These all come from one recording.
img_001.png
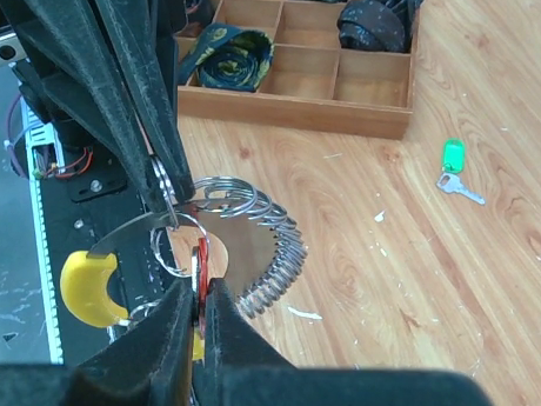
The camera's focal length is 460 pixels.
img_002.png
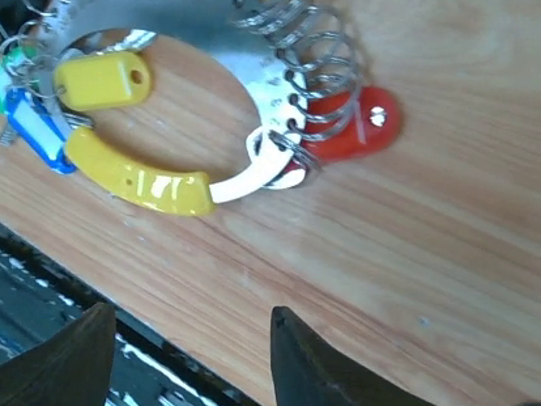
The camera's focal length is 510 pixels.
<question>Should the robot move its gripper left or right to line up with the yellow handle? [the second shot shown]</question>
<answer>left</answer>
